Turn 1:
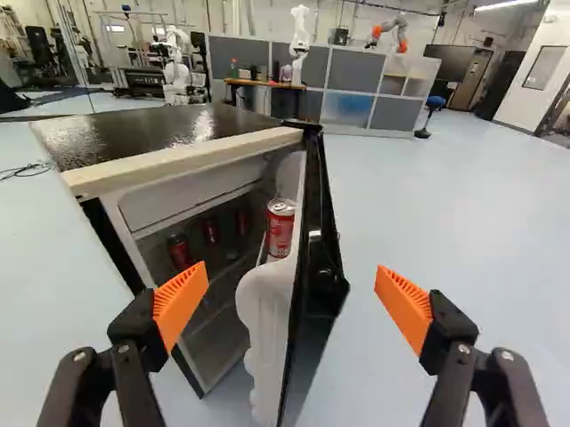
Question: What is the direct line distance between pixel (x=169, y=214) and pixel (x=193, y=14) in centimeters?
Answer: approx. 779.4 cm

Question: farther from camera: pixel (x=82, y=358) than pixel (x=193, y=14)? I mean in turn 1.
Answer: no

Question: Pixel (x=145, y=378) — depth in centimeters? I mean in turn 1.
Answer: approx. 9.0 cm

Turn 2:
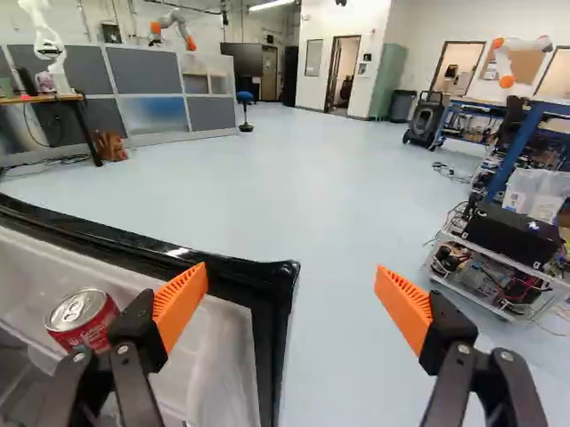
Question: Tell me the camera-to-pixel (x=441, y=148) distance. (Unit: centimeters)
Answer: approx. 433.4 cm

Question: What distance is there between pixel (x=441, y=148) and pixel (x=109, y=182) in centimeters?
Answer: approx. 548.9 cm

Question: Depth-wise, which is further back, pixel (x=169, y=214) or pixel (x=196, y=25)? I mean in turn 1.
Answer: pixel (x=196, y=25)

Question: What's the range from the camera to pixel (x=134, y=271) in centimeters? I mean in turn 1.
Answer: approx. 33.6 cm

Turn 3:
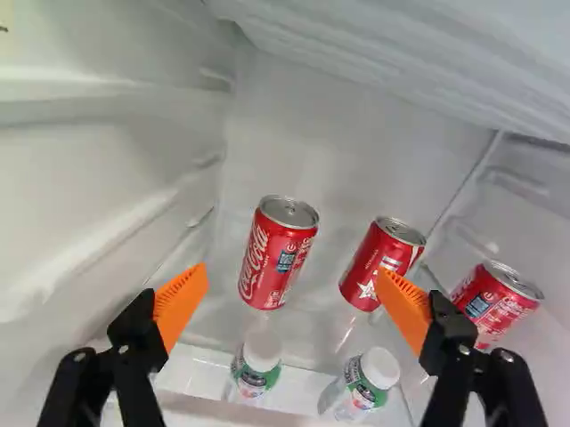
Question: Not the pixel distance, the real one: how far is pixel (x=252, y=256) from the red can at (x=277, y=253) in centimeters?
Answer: approx. 2.8 cm

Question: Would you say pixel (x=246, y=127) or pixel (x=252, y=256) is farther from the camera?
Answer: pixel (x=246, y=127)

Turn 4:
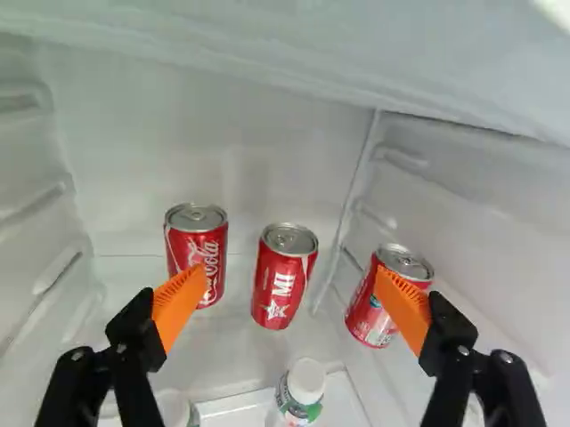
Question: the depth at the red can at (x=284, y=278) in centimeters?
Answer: approx. 19.1 cm

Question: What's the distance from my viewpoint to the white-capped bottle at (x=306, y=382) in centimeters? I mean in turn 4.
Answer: approx. 22.0 cm

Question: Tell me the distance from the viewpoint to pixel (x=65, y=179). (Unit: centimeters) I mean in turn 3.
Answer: approx. 9.9 cm

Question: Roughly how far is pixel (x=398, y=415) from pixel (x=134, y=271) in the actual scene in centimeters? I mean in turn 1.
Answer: approx. 91.0 cm

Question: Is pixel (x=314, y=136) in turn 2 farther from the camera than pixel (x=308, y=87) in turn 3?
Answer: yes

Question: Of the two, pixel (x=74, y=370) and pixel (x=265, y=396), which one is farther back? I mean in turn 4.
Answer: pixel (x=265, y=396)

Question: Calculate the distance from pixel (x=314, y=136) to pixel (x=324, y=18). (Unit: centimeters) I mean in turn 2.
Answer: approx. 463.3 cm

